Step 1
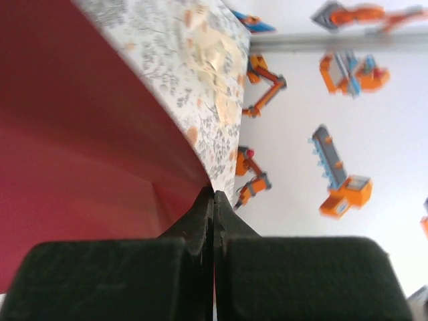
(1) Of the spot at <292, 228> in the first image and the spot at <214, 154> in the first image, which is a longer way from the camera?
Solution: The spot at <292, 228> in the first image.
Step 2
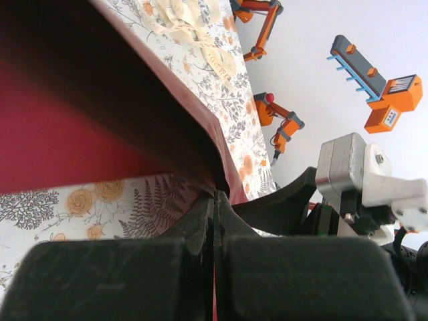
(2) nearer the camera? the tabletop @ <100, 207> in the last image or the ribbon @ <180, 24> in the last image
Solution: The tabletop.
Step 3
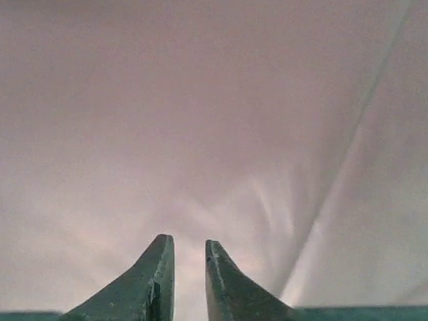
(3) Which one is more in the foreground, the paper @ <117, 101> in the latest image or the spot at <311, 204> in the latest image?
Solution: The paper @ <117, 101> in the latest image.
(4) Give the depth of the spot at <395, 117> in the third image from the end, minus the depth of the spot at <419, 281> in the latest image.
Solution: 25.8 centimetres.
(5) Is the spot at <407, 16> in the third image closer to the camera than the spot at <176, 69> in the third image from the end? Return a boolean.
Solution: True
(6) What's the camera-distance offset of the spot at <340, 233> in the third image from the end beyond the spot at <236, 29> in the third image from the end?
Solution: 10.3 centimetres.
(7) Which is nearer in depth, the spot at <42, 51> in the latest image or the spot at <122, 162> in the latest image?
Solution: The spot at <42, 51> in the latest image.
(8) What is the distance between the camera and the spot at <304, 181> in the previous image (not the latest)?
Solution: 21.6 centimetres.
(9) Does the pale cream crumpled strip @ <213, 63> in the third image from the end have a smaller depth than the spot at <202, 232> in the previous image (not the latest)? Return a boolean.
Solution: False
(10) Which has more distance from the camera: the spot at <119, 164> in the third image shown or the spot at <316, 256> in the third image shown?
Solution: The spot at <316, 256> in the third image shown.
